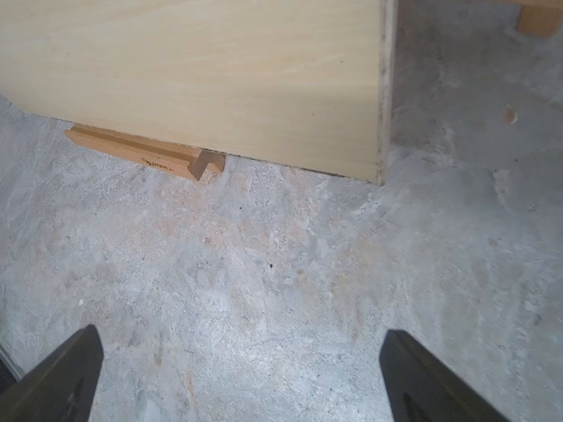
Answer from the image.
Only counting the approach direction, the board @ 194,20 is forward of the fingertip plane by 8.3 cm.
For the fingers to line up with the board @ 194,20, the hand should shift 2.1 cm to the left.
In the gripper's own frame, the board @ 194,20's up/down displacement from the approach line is 8.5 cm up.
